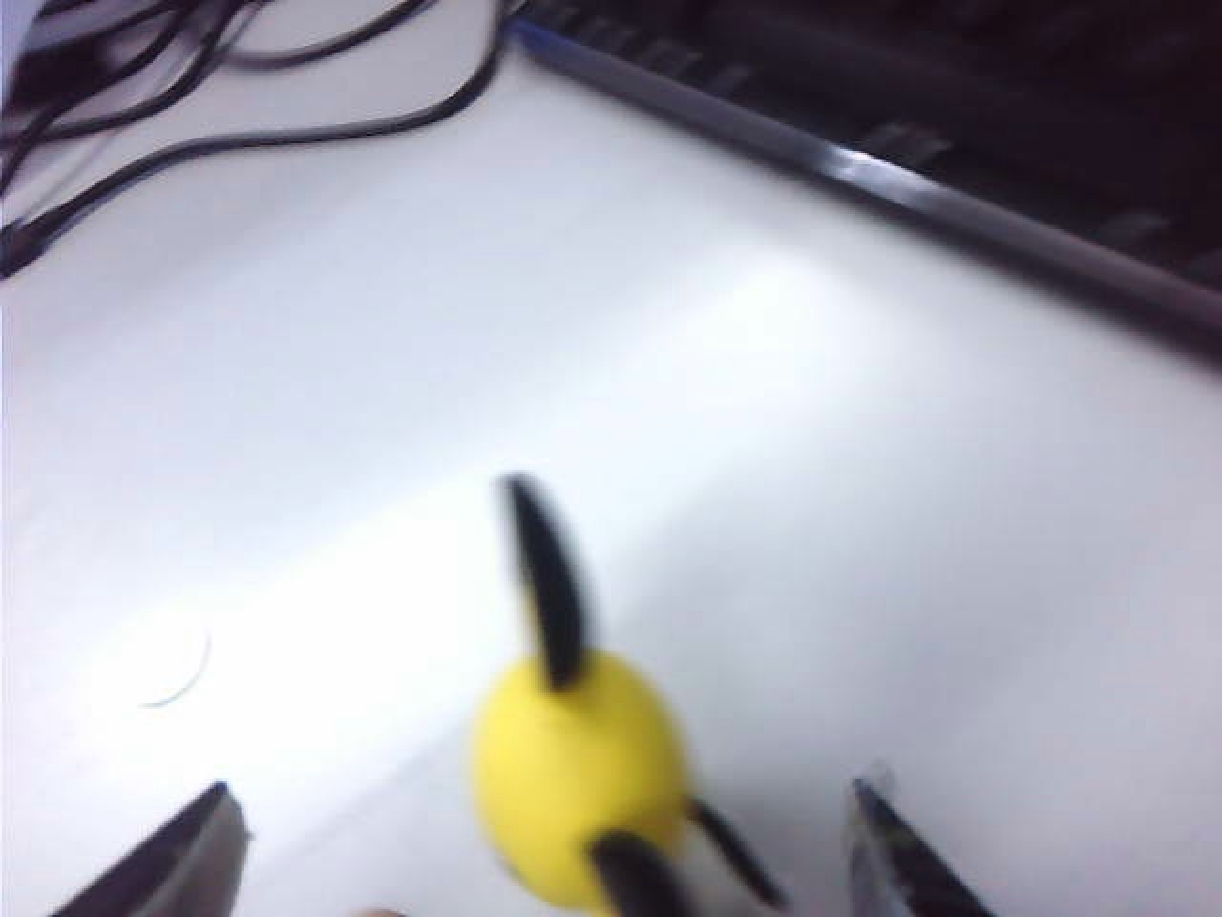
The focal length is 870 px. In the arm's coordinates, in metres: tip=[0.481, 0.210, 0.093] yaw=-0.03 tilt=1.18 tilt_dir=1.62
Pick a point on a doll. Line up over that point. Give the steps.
Doll: at (575, 767)
Where the gripper would land: (572, 827)
Gap right in the picture ≈ 0.000 m
Gap up in the picture ≈ 0.007 m
Picture right, in the arm's axes = (cos(yaw), sin(yaw)) = (cos(-0.03), sin(-0.03)) = (1.000, -0.030)
Picture up, in the arm's axes = (-sin(yaw), cos(yaw)) = (0.030, 1.000)
Move = gap right × picture right + gap up × picture up = 0.000 × (1.000, -0.030) + 0.007 × (0.030, 1.000) = (0.000, 0.007) m
Target = tip + move = (0.481, 0.210) + (0.000, 0.007) = (0.481, 0.217) m
Length of the move = √(0.000² + 0.007²) = 0.007 m
Already lined up (within 0.02 m)? 0.007 < 0.02, so yes
